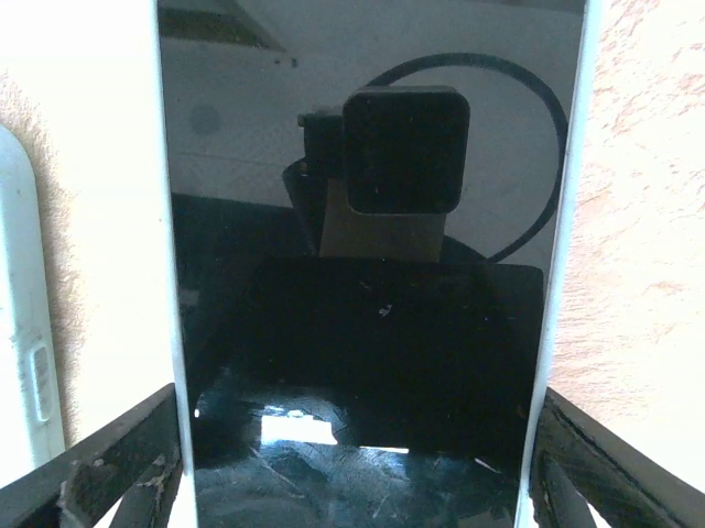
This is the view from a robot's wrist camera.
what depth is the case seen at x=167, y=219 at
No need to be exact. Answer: About 80 millimeters from the camera.
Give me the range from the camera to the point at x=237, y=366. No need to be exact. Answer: About 85 millimeters from the camera.
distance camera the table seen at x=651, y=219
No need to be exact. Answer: 85 millimeters, roughly.
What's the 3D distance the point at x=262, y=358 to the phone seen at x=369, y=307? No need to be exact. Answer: Estimated: 23 millimeters.
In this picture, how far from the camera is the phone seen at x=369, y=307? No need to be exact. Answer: 82 millimeters, roughly.
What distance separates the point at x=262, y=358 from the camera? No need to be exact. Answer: 85 millimeters, roughly.
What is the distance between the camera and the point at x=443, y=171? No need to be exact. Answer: The point at x=443, y=171 sits about 75 millimeters away.
